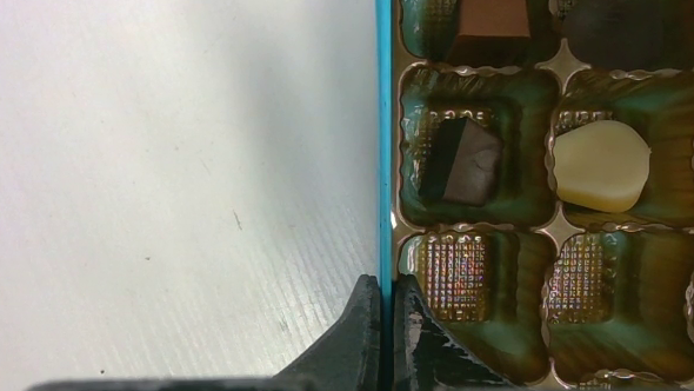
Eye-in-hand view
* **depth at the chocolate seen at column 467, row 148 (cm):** 17.8
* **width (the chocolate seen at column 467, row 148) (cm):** 2.5
